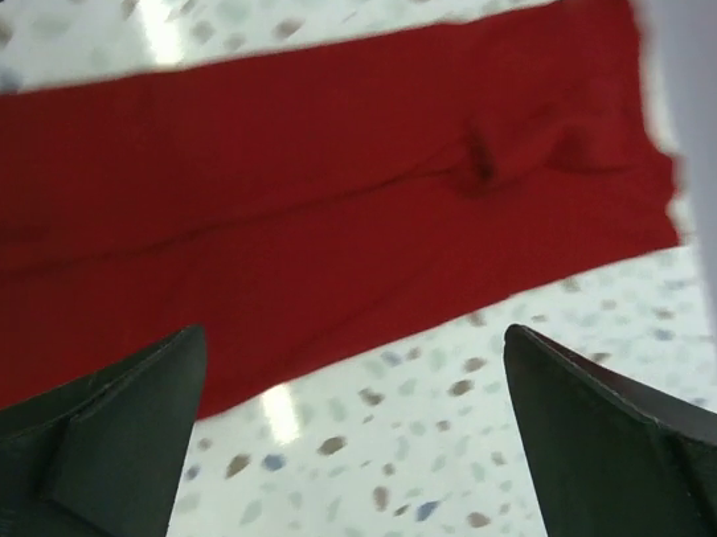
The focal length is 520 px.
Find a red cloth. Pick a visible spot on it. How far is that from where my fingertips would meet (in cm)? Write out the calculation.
Where the fingertips would meet: at (353, 339), depth ≈ 14.9 cm
Red cloth: at (319, 203), depth ≈ 38.8 cm
Forward = object depth − fingertip depth = 38.8 − 14.9 = 23.9 cm
Right of the fingertips ≈ -2.8 cm
Down from the fingertips ≈ -7.3 cm
Total distance = √(forward² + right² + down²) = √(23.9² + (-2.8)² + (-7.3)²) = 25.1 cm
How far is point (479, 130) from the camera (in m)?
0.416
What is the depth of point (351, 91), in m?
0.399
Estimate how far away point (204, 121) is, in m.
0.361
